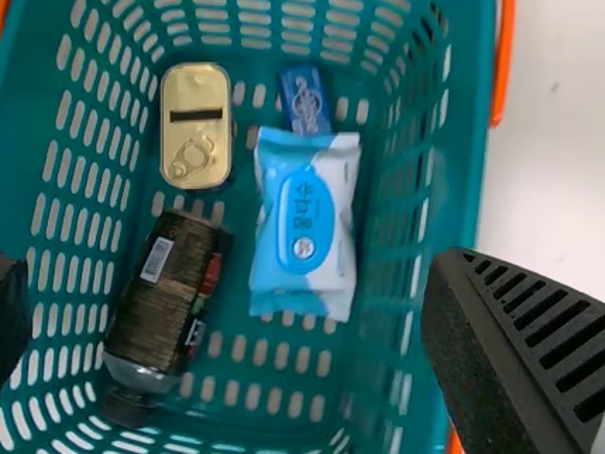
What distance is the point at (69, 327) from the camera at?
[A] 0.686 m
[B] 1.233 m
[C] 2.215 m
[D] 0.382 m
D
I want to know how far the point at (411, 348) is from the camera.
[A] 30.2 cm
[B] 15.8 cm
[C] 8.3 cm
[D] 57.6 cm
A
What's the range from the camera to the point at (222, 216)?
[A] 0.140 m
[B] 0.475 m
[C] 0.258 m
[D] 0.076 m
B
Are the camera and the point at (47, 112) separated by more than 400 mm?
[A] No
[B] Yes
A
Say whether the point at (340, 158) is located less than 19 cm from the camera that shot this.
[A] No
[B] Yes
A
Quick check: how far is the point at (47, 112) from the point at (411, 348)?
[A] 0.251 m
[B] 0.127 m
A
